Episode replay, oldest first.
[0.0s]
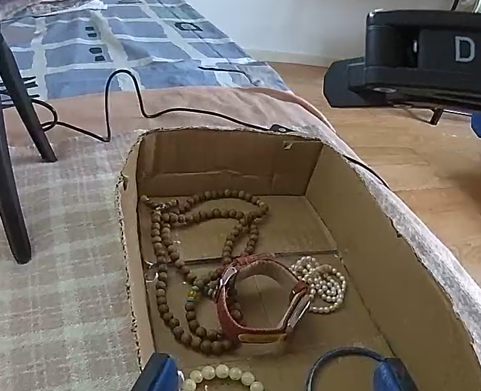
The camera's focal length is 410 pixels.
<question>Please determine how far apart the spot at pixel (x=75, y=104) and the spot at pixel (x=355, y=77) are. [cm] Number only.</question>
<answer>41.3</answer>
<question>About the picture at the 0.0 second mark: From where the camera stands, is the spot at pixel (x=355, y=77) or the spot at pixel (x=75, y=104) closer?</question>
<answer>spot at pixel (x=355, y=77)</answer>
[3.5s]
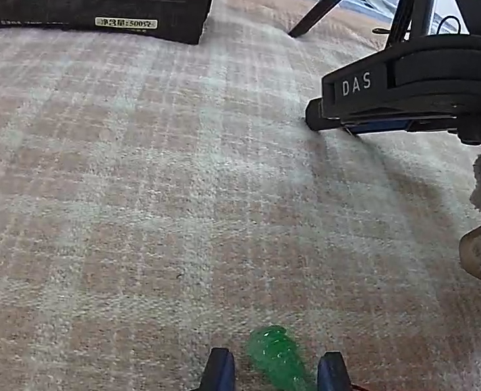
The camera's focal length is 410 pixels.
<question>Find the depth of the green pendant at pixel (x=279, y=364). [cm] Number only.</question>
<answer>11.4</answer>
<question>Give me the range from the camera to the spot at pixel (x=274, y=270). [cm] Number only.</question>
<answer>14.7</answer>
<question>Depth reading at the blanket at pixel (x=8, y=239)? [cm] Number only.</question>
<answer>13.0</answer>
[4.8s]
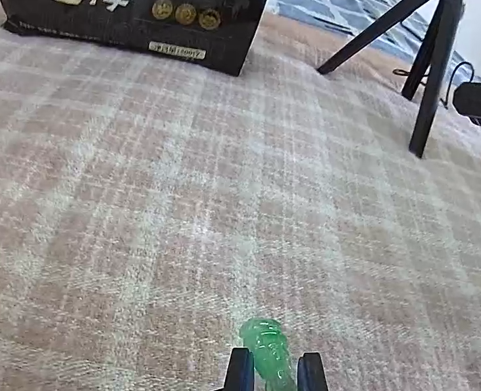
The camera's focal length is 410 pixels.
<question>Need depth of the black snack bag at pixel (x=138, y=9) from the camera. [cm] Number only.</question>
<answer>29.7</answer>
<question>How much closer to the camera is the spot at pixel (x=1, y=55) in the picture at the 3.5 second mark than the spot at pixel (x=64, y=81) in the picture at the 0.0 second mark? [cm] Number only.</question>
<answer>32.2</answer>
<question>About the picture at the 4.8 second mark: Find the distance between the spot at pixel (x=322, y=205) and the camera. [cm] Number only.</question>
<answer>23.4</answer>
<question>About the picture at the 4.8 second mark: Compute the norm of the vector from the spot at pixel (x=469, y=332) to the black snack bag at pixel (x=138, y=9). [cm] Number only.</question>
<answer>32.5</answer>
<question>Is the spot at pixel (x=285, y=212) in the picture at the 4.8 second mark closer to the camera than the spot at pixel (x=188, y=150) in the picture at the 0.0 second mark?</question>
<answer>Yes.</answer>
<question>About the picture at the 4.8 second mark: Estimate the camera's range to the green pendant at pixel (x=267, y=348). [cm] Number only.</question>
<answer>11.6</answer>
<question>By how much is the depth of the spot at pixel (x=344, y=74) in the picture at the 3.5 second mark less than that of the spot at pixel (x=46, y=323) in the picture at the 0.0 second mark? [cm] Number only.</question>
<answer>8.8</answer>
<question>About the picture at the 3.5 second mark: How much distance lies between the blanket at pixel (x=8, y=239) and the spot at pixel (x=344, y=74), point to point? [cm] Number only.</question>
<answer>13.5</answer>
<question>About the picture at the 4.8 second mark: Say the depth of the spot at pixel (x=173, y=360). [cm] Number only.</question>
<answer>14.0</answer>
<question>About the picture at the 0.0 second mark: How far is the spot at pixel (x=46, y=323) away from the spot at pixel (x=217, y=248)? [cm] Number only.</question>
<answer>13.3</answer>
